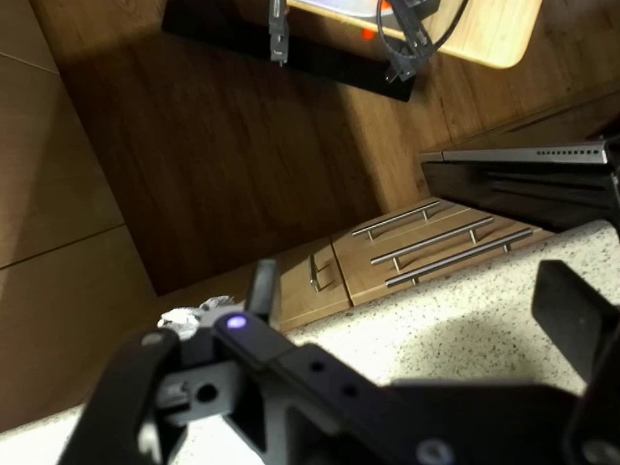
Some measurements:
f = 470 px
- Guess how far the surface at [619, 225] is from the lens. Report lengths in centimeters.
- around 51.6 centimeters
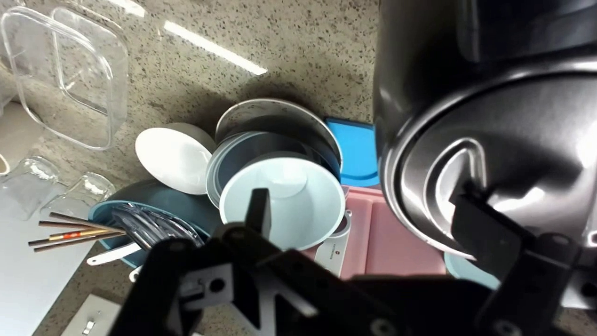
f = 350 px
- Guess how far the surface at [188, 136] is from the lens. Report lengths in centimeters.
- around 44.9 centimeters
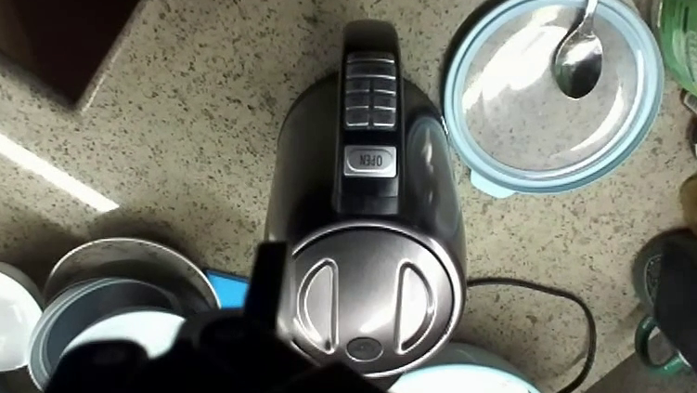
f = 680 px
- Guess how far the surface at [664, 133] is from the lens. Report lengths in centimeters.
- around 62.4 centimeters
